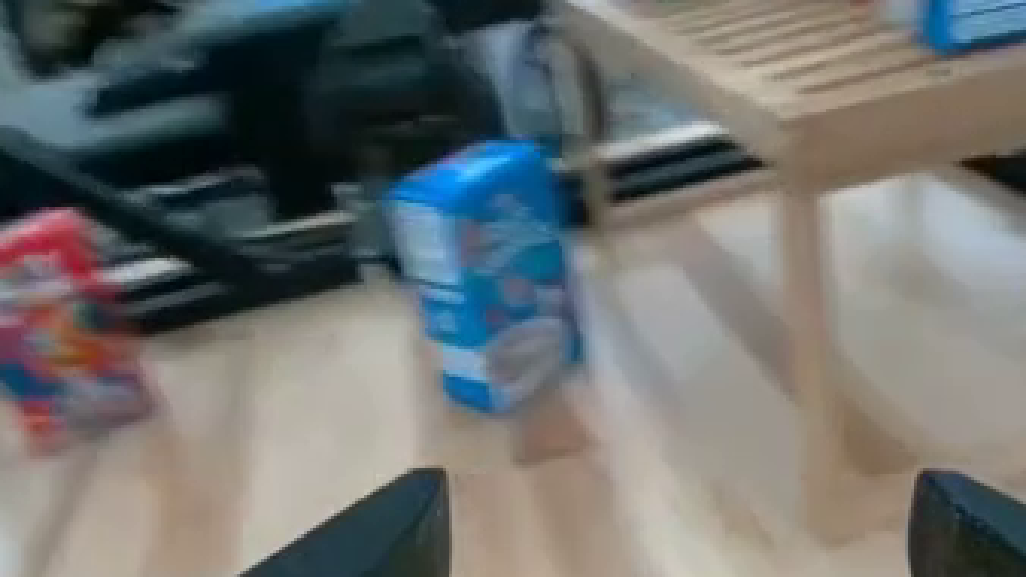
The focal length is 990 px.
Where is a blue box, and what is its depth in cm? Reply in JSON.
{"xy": [472, 208], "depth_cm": 46.8}
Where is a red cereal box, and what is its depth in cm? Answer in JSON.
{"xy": [25, 296], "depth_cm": 53.4}
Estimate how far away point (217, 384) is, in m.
0.624
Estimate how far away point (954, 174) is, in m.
0.713
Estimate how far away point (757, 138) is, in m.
0.328
